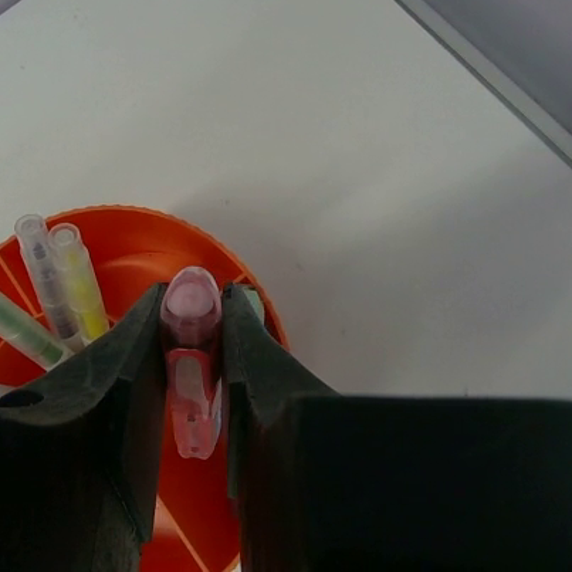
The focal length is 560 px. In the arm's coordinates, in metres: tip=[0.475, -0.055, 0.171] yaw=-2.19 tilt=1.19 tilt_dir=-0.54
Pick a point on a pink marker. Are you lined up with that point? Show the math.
Pink marker: pixel (190, 308)
Spot straight below the gripper: (266, 352)
Error right in the image ~ 0.006 m, ignoring height (the point only appears left of the landing spot because of the viewpoint)
Error up in the image ~ -0.008 m, ignoring height (the point only appears above the landing spot because of the viewpoint)
Image right, in the arm's axes = (cos(yaw), sin(yaw)) = (cos(-2.19), sin(-2.19)) = (-0.580, -0.814)
Image up, in the arm's axes = (-sin(yaw), cos(yaw)) = (0.814, -0.580)
Move = error right * image right + error up * image up = 0.006 * (-0.580, -0.814) + (-0.008) * (0.814, -0.580) = (-0.010, 0.000) m
New position = tip + move = (0.475, -0.055) + (-0.010, 0.000) = (0.465, -0.055) m
Distance to move = sqrt((-0.010)**2 + 0.000**2) = 0.010 m
Lined up (within 0.02 m)? 0.010 < 0.02, so yes
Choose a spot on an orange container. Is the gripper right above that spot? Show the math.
Orange container: pixel (139, 246)
Spot straight below the gripper: (266, 352)
Error right in the image ~ -0.051 m
Error up in the image ~ 0.044 m
Image right, in the arm's axes = (cos(yaw), sin(yaw)) = (cos(-2.19), sin(-2.19)) = (-0.580, -0.814)
Image up, in the arm's axes = (-sin(yaw), cos(yaw)) = (0.814, -0.580)
Move = error right * image right + error up * image up = -0.051 * (-0.580, -0.814) + 0.044 * (0.814, -0.580) = (0.065, 0.016) m
New position = tip + move = (0.475, -0.055) + (0.065, 0.016) = (0.540, -0.039) m
Distance to move = sqrt(0.065**2 + 0.016**2) = 0.067 m
Lined up (within 0.02 m)? 0.067 >= 0.02, so no
